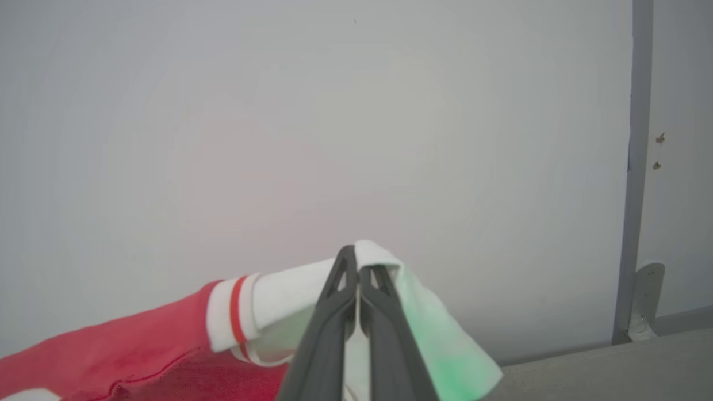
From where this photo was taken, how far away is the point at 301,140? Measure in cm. roughly 32.1 centimetres
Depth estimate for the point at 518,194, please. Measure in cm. roughly 33.8 centimetres
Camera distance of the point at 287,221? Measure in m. roughly 0.376 metres
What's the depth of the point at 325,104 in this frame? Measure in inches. roughly 12.0 inches
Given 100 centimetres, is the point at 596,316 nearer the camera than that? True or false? true
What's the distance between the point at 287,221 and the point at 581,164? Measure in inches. roughly 13.9 inches
